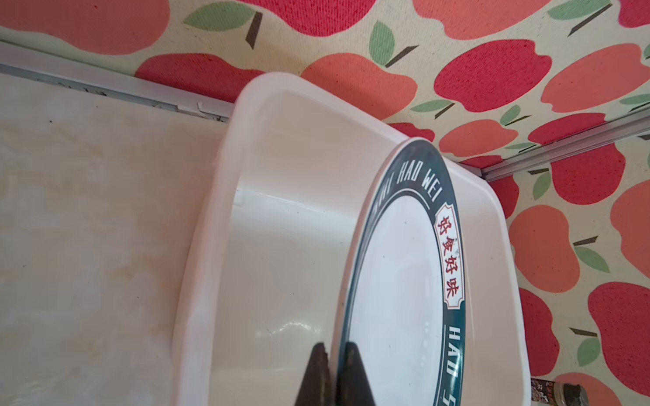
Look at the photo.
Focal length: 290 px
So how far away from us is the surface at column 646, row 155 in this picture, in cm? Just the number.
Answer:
55.0
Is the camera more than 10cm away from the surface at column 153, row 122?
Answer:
Yes.
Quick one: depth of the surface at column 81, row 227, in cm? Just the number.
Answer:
26.8
